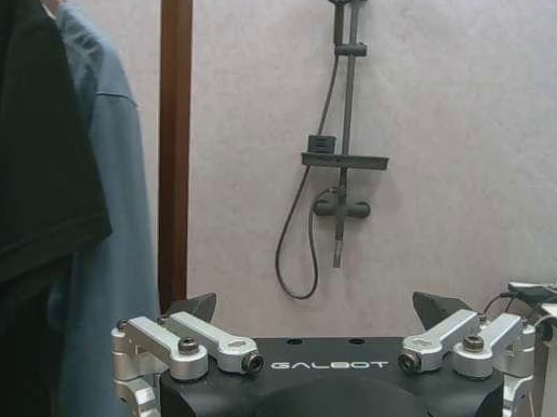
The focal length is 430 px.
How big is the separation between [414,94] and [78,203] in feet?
4.22

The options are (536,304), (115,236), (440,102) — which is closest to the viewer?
(115,236)

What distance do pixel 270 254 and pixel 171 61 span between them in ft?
3.08

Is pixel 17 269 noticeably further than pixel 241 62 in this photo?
No

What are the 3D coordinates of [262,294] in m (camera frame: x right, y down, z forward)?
(-0.057, 0.309, 1.540)

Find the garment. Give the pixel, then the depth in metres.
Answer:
[109, 219], 0.347 metres

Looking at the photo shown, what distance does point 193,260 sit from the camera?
1.57m

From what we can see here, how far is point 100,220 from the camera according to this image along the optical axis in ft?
1.08

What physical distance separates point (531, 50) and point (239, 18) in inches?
37.99

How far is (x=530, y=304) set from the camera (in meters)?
1.15

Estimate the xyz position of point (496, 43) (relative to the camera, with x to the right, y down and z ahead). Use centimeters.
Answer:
(70.3, -53.1, 132.9)

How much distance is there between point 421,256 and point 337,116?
55.6 cm

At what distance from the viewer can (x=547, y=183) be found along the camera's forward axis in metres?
1.34

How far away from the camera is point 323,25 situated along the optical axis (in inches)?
55.80

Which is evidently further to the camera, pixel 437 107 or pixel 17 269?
pixel 437 107

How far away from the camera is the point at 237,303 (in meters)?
1.56

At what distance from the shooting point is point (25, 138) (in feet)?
0.95

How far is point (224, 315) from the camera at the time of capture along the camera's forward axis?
1.57 meters
